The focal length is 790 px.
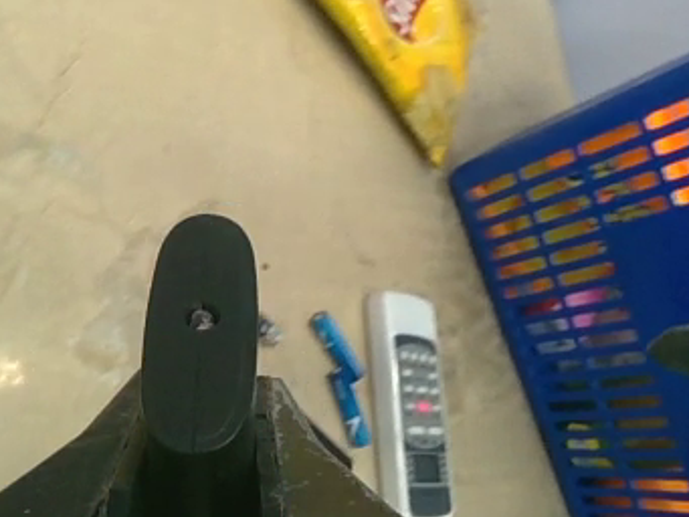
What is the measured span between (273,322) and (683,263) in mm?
263

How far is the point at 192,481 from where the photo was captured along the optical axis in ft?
0.314

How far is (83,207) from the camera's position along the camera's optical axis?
0.326 m

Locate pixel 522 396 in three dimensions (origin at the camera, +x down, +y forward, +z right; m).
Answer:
(0.102, 0.599, 0.129)

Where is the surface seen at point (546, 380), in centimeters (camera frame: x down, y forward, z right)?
(8.9, 59.0, 14.5)

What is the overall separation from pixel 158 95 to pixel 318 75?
137 mm

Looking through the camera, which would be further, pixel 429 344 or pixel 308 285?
pixel 429 344

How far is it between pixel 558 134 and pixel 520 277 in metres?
0.107

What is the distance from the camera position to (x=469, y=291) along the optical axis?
0.574 m

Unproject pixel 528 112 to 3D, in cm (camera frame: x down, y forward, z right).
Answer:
(-13.4, 74.2, 16.6)

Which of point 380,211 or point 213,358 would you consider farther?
point 380,211

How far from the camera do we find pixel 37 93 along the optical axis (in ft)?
1.050

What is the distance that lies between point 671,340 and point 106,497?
212 millimetres

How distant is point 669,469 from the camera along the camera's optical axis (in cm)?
55.2

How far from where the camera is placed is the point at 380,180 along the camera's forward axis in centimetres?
51.4

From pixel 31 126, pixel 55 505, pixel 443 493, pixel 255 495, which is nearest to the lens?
pixel 55 505

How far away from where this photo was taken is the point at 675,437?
54.2 centimetres

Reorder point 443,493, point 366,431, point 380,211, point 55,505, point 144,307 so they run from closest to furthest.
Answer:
point 55,505
point 144,307
point 366,431
point 443,493
point 380,211

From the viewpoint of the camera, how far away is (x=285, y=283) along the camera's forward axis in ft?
1.369

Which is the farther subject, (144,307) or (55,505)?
(144,307)

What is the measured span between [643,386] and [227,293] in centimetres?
49.5

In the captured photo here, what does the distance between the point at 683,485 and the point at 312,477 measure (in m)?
0.524

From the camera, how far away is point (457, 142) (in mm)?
614
